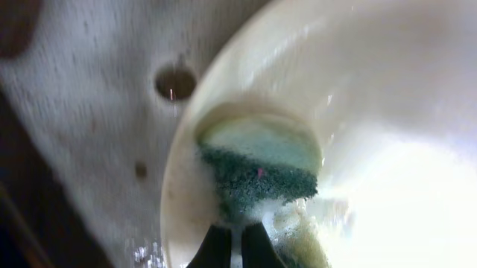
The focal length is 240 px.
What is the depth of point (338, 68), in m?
0.09
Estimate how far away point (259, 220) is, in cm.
8.9
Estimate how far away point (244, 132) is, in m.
0.09
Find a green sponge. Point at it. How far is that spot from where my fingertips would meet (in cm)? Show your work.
Where the fingertips would meet: at (236, 220), depth ≈ 9.5 cm
Green sponge: at (258, 148), depth ≈ 8.8 cm
Ahead = object depth - fingertip depth = 8.8 - 9.5 = -0.7 cm
Right of the fingertips ≈ 0.8 cm
Down from the fingertips ≈ -2.9 cm
Straight-line distance = sqrt(ahead^2 + right^2 + down^2) = sqrt((-0.7)^2 + 0.8^2 + (-2.9)^2) = 3.1 cm
